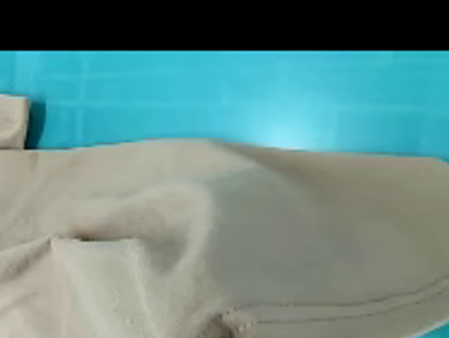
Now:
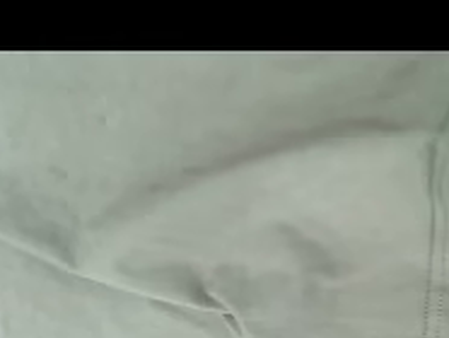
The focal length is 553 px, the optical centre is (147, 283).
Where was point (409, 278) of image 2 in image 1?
out of view
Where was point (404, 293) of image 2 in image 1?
out of view
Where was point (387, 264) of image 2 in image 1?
out of view
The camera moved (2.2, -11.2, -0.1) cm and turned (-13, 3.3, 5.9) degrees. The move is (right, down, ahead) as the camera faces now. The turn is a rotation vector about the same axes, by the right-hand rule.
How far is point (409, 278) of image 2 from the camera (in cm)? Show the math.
Same point in image 1: out of view, so can't triangulate
Depth ≈ 27.6 cm
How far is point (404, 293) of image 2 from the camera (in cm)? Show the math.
Same point in image 1: out of view, so can't triangulate
Depth ≈ 27.9 cm
